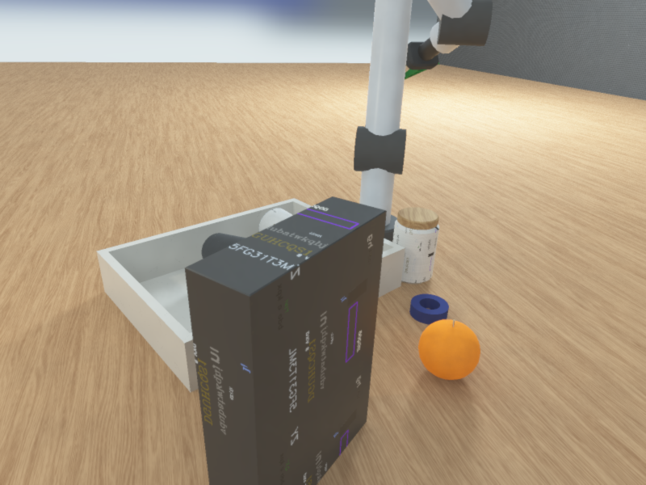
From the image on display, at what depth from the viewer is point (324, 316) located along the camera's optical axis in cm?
37.6

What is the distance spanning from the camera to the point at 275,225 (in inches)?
15.10

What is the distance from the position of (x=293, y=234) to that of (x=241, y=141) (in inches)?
56.00

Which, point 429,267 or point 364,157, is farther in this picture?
point 364,157

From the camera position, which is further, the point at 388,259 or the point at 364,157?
the point at 364,157

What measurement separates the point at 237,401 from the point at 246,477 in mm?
77

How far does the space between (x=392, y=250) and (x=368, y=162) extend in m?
0.209

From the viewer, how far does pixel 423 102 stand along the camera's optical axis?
2697mm

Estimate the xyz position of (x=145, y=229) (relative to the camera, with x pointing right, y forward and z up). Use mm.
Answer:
(-381, 996, 29)

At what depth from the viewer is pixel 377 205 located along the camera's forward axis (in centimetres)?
93.7

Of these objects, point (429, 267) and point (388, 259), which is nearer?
point (388, 259)

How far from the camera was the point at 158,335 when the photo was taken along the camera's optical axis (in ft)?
1.987

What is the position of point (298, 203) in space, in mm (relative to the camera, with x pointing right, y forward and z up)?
(-51, 953, 81)

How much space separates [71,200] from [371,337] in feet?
3.150

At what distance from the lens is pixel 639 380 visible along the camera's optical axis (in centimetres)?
61.3

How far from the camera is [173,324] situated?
568mm

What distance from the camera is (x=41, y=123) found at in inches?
74.73
